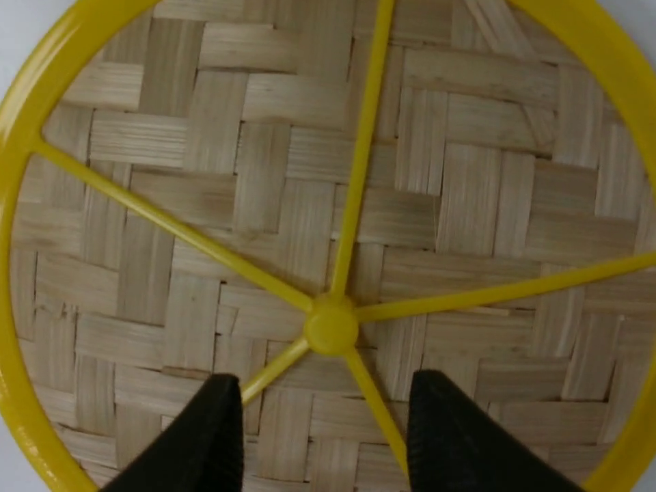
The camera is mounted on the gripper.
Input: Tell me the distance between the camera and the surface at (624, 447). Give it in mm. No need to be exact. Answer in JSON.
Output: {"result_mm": 196}
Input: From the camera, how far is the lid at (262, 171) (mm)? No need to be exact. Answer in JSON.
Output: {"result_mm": 174}
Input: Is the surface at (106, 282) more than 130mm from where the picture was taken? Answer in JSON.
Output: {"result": true}
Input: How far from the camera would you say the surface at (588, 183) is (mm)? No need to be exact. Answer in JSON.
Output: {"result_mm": 181}
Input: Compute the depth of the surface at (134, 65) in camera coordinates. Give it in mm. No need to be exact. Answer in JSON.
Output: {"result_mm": 178}
